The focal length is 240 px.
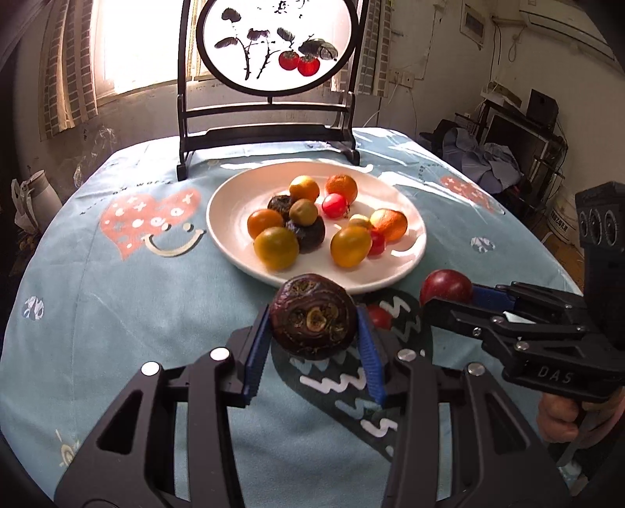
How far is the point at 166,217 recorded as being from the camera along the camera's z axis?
0.881 feet

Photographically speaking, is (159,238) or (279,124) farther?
(279,124)

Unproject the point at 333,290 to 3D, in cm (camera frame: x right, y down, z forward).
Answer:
(1.0, 2.0, 11.5)

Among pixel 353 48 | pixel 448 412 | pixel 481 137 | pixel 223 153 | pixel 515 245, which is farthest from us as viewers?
pixel 481 137

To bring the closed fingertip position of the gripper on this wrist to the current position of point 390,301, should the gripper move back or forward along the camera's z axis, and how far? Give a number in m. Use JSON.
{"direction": "forward", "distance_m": 0.085}

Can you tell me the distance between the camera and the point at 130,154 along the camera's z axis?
0.428 metres

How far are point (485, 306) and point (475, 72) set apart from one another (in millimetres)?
1731

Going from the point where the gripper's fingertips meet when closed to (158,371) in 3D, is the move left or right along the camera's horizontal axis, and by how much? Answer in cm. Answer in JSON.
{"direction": "left", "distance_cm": 5.2}

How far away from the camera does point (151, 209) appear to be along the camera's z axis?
27.3 cm

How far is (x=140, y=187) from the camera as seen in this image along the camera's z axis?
31.6cm

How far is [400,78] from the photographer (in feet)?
3.222

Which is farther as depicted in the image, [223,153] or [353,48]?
[223,153]

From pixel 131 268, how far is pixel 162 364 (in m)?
0.116

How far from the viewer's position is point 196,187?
0.320m

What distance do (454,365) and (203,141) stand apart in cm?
50.6

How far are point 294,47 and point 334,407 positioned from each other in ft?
1.706

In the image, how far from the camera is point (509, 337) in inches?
3.26

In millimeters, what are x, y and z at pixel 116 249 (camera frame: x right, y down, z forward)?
(-227, 2, 210)

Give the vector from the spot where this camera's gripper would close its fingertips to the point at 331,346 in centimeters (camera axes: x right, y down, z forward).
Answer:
(0.9, 1.0, -2.8)

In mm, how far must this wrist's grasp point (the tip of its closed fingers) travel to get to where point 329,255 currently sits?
122

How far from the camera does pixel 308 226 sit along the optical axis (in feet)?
0.789

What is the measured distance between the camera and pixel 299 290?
11.2cm

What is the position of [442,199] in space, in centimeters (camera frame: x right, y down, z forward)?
(23.1, -8.5, 37.7)

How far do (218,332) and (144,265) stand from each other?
0.116 metres

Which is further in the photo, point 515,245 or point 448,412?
point 515,245

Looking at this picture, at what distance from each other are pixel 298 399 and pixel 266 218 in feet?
0.553

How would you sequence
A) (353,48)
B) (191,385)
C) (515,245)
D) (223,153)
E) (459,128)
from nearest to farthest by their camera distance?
(191,385), (515,245), (353,48), (223,153), (459,128)
